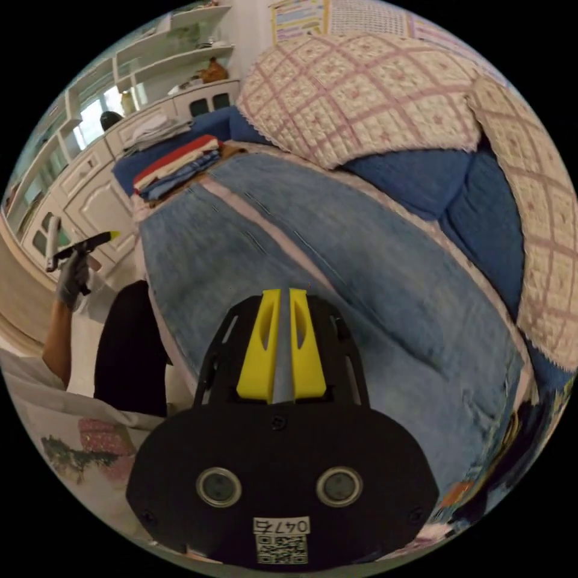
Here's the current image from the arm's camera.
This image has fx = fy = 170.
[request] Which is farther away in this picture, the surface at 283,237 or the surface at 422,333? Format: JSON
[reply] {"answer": "surface at 283,237"}
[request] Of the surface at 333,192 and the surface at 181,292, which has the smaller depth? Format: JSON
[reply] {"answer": "surface at 181,292"}
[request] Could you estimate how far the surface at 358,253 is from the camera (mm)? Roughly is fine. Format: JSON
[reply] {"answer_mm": 322}
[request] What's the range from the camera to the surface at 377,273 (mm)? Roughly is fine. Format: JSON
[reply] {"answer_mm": 301}
